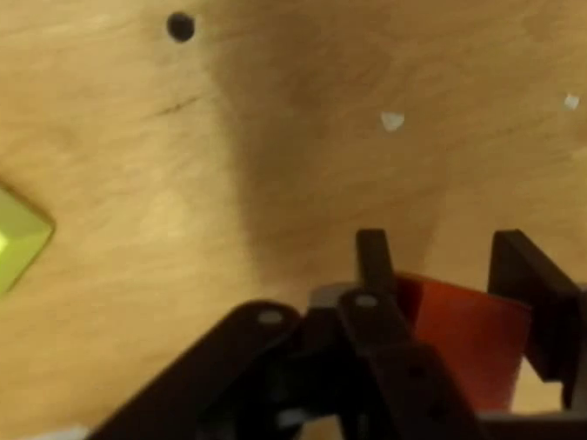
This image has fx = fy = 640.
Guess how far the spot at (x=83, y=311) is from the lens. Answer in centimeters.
23.5 centimeters
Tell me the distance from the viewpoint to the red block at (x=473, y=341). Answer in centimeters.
13.8 centimeters
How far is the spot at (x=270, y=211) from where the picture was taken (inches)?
8.8 inches
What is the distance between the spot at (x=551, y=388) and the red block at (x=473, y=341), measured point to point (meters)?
0.126 meters
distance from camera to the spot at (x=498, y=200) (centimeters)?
22.3 centimeters
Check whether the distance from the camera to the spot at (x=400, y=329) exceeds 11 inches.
no
